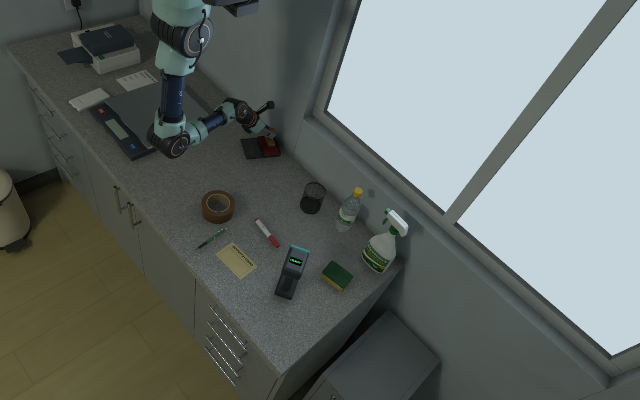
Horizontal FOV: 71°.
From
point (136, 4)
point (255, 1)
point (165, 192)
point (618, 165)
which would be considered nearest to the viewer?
point (255, 1)

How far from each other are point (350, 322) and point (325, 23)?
1.08m

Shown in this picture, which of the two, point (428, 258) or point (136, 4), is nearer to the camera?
point (428, 258)

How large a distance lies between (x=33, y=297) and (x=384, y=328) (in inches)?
66.22

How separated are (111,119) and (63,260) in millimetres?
1003

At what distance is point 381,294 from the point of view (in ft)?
6.10

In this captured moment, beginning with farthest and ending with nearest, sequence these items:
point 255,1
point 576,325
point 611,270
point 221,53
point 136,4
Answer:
point 136,4 > point 221,53 > point 576,325 > point 611,270 > point 255,1

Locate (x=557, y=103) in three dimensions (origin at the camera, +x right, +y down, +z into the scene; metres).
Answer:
(0.581, -0.236, 1.088)

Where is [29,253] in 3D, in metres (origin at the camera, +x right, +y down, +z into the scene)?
(-1.485, 0.273, 2.275)

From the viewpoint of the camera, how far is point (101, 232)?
7.996 feet

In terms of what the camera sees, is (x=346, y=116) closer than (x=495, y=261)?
No

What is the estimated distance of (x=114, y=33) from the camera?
6.167ft

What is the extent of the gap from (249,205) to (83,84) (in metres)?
0.88

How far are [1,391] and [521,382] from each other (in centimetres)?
207.9

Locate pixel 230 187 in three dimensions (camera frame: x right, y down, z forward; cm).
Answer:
(-33.8, -4.7, 167.9)

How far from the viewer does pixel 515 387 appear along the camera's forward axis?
1544 mm

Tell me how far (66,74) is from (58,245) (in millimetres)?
962

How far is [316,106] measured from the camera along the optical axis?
168.5 centimetres

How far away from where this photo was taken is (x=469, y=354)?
5.370 ft

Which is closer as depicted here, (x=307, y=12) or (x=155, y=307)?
(x=307, y=12)

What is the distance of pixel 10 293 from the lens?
2.14 meters

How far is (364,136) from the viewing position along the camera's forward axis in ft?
5.28

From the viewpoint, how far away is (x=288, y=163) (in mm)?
1823
